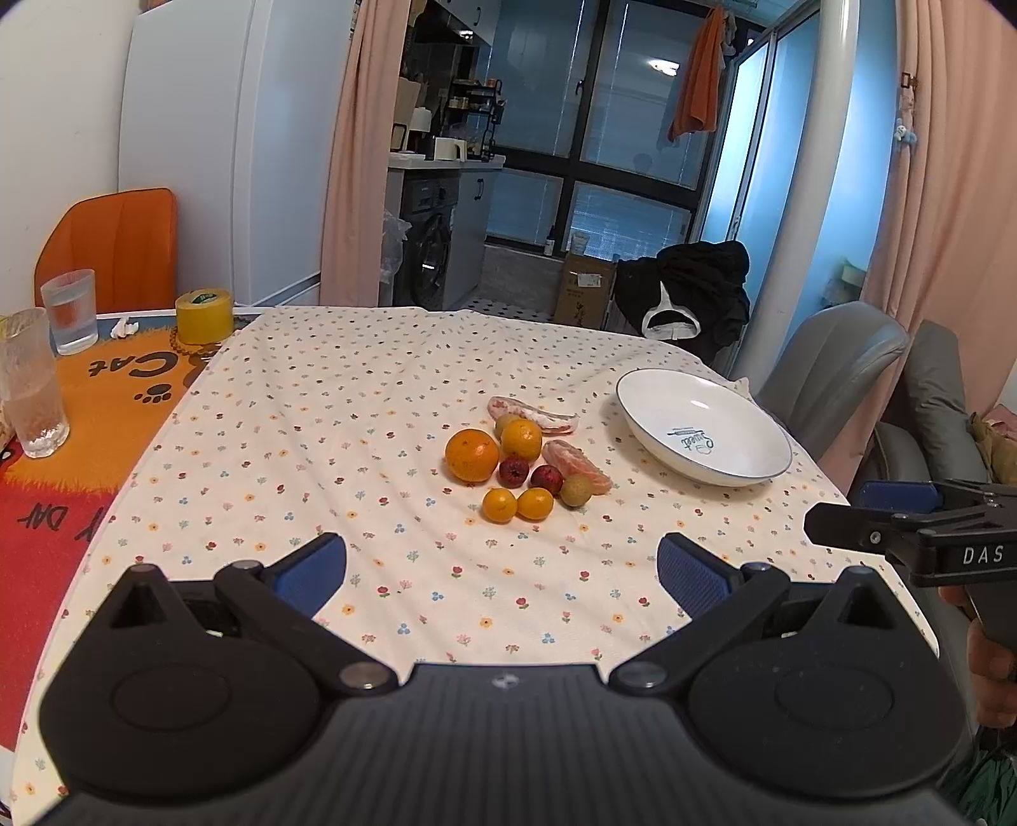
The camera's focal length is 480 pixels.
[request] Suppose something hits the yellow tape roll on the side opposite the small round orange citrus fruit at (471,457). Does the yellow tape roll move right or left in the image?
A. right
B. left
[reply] A.
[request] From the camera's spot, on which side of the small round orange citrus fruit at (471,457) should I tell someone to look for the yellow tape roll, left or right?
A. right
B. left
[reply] B.
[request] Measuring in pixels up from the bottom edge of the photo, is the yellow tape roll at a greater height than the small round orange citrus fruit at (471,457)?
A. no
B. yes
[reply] B.
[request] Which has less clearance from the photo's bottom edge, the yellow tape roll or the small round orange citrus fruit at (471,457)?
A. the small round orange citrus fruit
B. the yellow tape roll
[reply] A.
